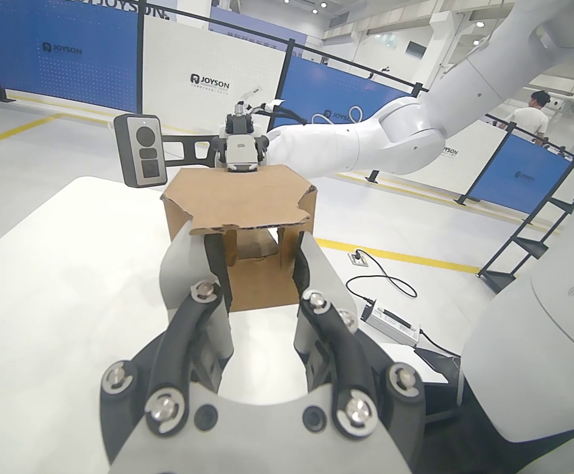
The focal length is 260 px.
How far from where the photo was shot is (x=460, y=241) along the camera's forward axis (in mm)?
2591

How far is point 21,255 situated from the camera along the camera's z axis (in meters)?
0.335

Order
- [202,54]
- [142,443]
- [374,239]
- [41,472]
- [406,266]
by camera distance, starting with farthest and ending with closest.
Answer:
[202,54]
[374,239]
[406,266]
[41,472]
[142,443]

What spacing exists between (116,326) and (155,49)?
2.959m

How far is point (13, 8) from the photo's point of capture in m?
1.852

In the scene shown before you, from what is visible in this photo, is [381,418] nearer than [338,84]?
Yes

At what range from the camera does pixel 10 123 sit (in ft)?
6.271

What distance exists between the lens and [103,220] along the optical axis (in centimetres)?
46.0

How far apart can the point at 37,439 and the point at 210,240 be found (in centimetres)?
28.7

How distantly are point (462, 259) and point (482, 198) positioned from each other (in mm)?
2114

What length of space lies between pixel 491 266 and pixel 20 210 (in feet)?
11.221

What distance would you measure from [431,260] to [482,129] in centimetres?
229.7

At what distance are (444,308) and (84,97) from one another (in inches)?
149.16

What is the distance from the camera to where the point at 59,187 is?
141.8 cm

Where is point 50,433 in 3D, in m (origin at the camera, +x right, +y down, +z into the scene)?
(-0.226, 0.189, 0.201)

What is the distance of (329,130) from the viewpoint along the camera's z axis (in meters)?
0.383

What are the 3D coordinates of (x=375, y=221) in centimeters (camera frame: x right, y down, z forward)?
(81.6, -14.4, 242.5)

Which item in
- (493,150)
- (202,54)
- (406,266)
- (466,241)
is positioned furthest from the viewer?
(493,150)

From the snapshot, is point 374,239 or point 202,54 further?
point 202,54

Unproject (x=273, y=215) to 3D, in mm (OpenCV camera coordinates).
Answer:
(-6, -10, 116)

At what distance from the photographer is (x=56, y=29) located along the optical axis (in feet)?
6.693

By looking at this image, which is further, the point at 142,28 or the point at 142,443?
the point at 142,28

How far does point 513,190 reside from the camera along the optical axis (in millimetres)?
3723
